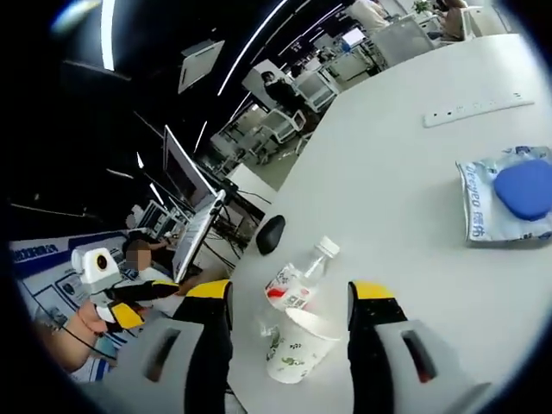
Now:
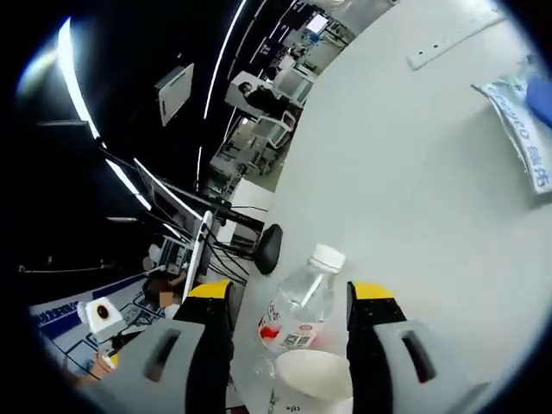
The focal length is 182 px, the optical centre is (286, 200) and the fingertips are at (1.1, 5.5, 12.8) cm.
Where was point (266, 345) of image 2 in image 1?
[272, 302]
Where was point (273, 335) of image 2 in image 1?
[280, 294]
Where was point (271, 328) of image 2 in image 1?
[278, 289]
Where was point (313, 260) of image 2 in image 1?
[319, 246]
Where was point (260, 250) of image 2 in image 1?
[264, 234]
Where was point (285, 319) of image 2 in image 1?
[291, 283]
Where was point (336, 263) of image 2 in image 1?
[334, 251]
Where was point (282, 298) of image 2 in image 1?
[290, 269]
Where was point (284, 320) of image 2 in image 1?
[290, 284]
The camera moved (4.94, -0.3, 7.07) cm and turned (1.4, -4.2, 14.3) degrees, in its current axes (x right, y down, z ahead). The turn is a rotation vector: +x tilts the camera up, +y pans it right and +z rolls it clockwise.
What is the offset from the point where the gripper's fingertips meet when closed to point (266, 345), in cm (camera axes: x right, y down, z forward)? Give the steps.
Same point in image 1: (272, 302)
Lens distortion: too large to triangulate
Depth ≈ 13.3 cm
Right of the camera ≈ -1.9 cm
Down from the camera ≈ 13.9 cm
From the fingertips = (right, down, depth) − fingertips = (-1.9, 13.9, 13.3) − (1.1, 5.5, 12.8) = (-3.0, 8.4, 0.5) cm
Between the fingers? no
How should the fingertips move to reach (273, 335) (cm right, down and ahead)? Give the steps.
Same point in image 1: (280, 294)
Lens distortion: too large to triangulate
Depth ≈ 13.3 cm
Right of the camera ≈ -1.2 cm
Down from the camera ≈ 12.3 cm
From the fingertips = (right, down, depth) − fingertips = (-1.2, 12.3, 13.3) − (1.1, 5.5, 12.8) = (-2.3, 6.8, 0.5) cm
Between the fingers? no
